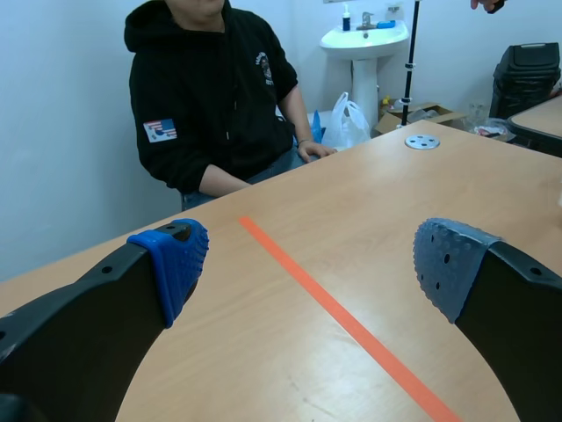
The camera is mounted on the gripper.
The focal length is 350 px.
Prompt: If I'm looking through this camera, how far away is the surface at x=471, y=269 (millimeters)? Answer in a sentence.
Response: From the lens, the surface at x=471, y=269 is about 98 mm away.

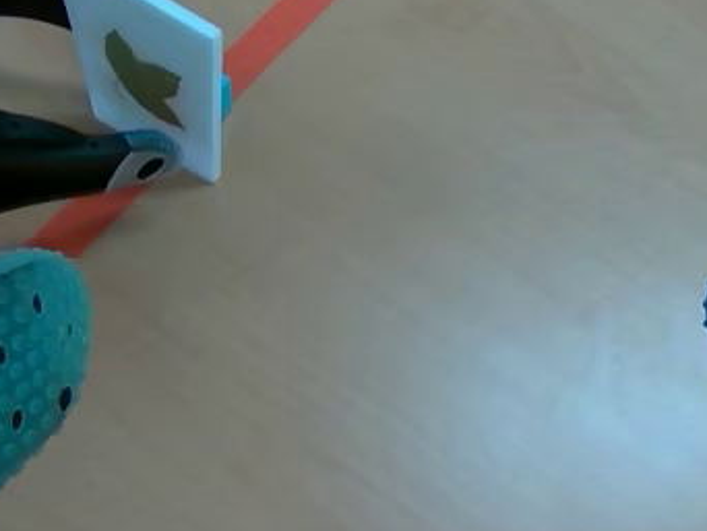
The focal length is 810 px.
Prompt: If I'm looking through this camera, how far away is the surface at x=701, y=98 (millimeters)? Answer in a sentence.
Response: From the lens, the surface at x=701, y=98 is about 393 mm away.

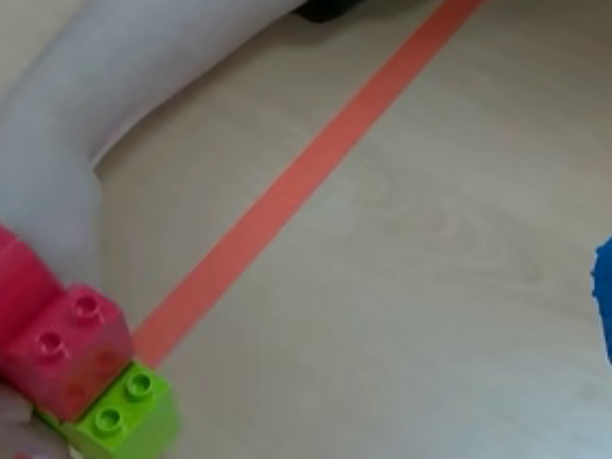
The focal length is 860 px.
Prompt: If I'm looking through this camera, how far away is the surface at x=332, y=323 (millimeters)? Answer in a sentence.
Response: From the lens, the surface at x=332, y=323 is about 389 mm away.

